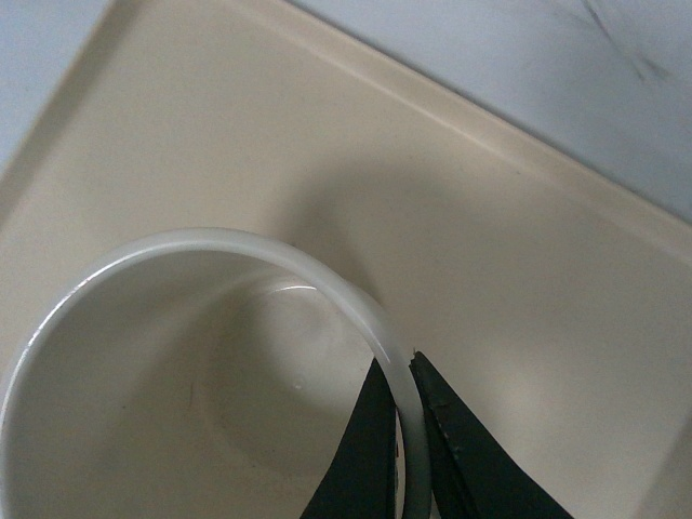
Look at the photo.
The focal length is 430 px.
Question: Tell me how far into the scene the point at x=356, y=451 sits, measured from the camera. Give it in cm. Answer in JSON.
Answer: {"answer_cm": 6.8}

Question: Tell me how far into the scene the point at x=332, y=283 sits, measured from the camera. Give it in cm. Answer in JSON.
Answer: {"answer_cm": 8.4}

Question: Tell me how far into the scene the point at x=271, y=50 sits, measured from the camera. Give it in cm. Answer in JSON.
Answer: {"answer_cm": 18.9}

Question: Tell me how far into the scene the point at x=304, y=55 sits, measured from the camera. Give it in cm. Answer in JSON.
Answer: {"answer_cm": 18.8}

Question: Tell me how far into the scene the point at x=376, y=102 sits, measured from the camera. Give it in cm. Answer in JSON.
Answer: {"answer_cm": 18.4}

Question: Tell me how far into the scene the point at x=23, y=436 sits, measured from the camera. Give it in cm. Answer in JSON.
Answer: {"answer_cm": 9.1}

